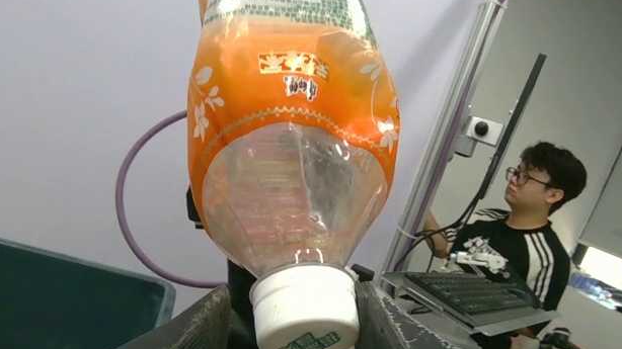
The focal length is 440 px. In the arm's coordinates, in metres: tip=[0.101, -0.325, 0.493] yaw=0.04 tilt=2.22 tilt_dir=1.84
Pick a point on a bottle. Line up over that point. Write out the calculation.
Bottle: at (294, 117)
Where the gripper would land: (298, 288)
Error right in the image ~ -0.016 m
Error up in the image ~ -0.002 m
Image right, in the arm's axes = (cos(yaw), sin(yaw)) = (cos(0.04), sin(0.04)) = (0.999, 0.040)
Image up, in the arm's axes = (-sin(yaw), cos(yaw)) = (-0.040, 0.999)
Move = error right * image right + error up * image up = -0.016 * (0.999, 0.040) + (-0.002) * (-0.040, 0.999) = (-0.016, -0.003) m
Target = tip + move = (0.101, -0.325) + (-0.016, -0.003) = (0.085, -0.328) m
Length of the move = sqrt((-0.016)**2 + (-0.003)**2) = 0.016 m
Already lined up (within 0.02 m)? 0.016 < 0.02, so yes
